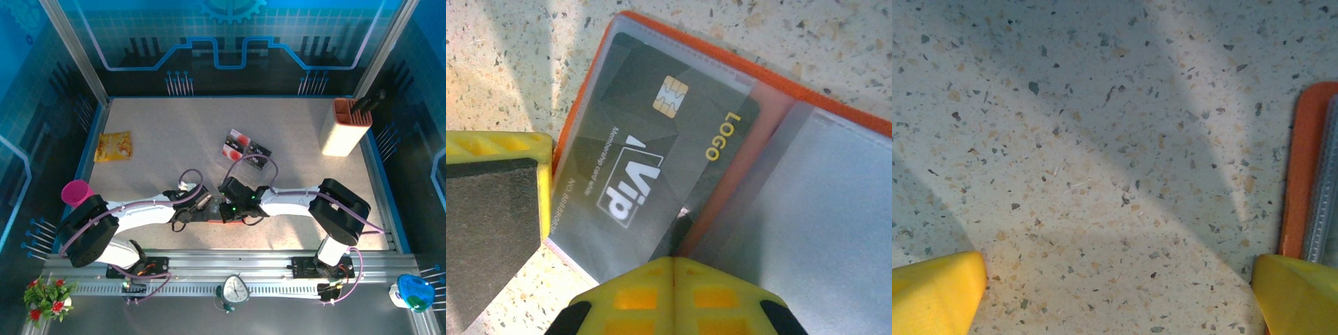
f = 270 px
Left or right of the claw is the holder at (1302, 174)? Use a full sentence.
Relative to the gripper, the holder at (1302, 174) is on the right.

what's the forward distance to the holder at (1302, 174) from the fingertips along the gripper's pointing direction
Use a full sentence.
Measured along the approach axis, the fingertips are short of the holder at (1302, 174) by 1 cm.

